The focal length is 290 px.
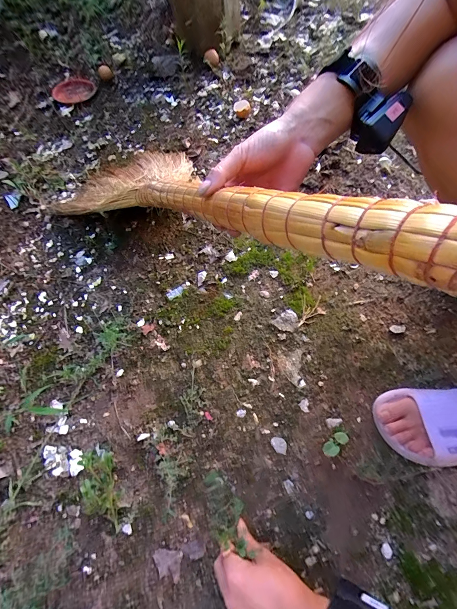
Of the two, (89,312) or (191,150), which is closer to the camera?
(89,312)

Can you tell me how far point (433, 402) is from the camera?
1.503 feet

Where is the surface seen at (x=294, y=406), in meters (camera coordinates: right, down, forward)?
(0.113, 0.174, 0.504)

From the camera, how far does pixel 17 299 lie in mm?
615

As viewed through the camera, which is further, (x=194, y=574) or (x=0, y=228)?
(x=0, y=228)

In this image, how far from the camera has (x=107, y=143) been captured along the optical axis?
0.842 meters

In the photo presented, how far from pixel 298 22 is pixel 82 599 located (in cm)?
175.6

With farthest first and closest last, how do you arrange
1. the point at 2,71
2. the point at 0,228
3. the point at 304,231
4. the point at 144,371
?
the point at 2,71 → the point at 0,228 → the point at 144,371 → the point at 304,231

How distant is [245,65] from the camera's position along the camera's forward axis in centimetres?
105.6

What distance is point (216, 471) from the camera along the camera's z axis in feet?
1.526

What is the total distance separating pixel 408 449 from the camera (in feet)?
1.484

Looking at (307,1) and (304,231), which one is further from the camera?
(307,1)

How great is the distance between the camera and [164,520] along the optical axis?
0.437 m

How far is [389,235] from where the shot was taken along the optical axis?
143mm

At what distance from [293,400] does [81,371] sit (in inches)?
15.18

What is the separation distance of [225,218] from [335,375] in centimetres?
37.7

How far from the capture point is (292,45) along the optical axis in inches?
42.57

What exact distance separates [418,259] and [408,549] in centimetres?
49.3

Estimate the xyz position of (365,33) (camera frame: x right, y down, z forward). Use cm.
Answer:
(14.0, -27.7, 30.1)

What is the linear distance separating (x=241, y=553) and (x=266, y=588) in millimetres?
45

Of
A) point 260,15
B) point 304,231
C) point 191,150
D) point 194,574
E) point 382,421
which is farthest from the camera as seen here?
point 260,15

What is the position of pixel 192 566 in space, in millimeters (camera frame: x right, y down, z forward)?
(-51, 368, 413)

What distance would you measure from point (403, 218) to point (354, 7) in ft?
5.284
